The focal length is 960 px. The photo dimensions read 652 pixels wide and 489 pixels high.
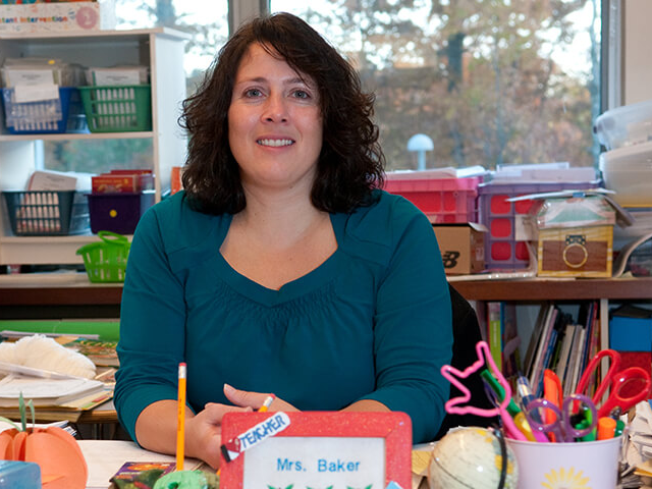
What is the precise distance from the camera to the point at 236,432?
0.88m

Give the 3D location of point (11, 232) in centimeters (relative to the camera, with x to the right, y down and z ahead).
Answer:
(-103, -4, 307)

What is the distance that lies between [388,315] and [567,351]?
1541mm

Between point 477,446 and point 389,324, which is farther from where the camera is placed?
point 389,324

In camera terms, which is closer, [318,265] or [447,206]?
[318,265]

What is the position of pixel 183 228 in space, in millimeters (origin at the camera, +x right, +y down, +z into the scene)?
(-229, -25, 1529)

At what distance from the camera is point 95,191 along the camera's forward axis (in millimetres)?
2990

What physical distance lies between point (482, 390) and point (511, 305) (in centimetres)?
136

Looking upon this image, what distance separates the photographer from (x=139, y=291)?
1460 mm

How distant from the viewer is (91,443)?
1281 mm

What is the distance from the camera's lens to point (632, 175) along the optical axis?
9.39 feet

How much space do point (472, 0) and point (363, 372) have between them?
7.12 ft

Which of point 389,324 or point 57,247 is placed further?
point 57,247

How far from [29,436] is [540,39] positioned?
2687 mm

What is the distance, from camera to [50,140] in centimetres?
306

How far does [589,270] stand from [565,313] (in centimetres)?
34

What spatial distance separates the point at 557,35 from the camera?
131 inches

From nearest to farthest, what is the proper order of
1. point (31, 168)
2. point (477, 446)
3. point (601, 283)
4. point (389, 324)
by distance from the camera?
point (477, 446) → point (389, 324) → point (601, 283) → point (31, 168)

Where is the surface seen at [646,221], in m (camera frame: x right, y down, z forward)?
(0.92, -0.07, 2.84)

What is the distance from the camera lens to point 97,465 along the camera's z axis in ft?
3.87

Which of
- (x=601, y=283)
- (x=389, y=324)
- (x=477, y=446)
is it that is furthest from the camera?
(x=601, y=283)

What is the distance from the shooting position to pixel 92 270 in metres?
2.87

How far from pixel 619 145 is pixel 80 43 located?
1763mm
